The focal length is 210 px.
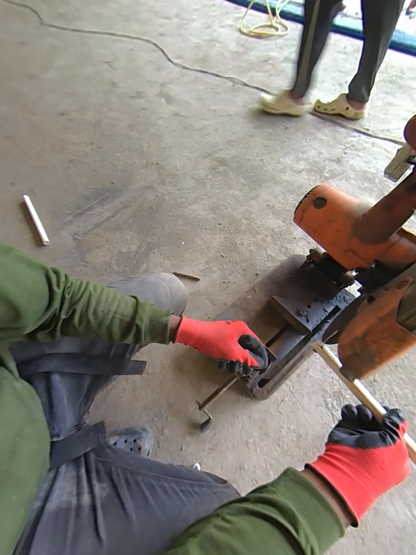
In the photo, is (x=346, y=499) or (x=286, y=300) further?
(x=286, y=300)

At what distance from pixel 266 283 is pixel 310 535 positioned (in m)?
0.548

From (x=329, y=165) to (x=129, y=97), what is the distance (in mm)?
1304

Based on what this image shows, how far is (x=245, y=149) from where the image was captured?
1087mm

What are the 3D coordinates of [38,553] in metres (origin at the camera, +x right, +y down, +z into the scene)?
(-0.205, 0.334, 0.250)

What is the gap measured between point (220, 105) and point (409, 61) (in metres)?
1.409

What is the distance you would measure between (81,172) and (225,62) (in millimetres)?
1283

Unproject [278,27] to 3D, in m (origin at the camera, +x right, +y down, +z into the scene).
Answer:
(0.554, -1.970, 1.627)

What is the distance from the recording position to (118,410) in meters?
0.611

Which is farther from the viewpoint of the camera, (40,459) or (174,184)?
(174,184)

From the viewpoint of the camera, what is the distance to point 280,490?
10.14 inches

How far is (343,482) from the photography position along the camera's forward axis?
0.838ft

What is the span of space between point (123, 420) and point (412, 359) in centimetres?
91.0

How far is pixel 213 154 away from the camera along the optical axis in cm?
107.5

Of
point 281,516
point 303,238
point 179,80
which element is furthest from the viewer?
point 179,80

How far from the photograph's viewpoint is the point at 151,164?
3.483 feet

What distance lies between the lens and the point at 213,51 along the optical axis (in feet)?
4.797

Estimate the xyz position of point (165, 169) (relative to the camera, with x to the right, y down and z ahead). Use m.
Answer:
(-0.216, -0.550, 1.047)

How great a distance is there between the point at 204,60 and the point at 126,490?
2203mm

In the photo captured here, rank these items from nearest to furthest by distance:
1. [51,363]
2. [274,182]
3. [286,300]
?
[51,363] < [286,300] < [274,182]

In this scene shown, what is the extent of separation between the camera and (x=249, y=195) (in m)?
0.958

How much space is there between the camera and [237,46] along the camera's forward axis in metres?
1.538

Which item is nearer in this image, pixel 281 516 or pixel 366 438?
pixel 281 516
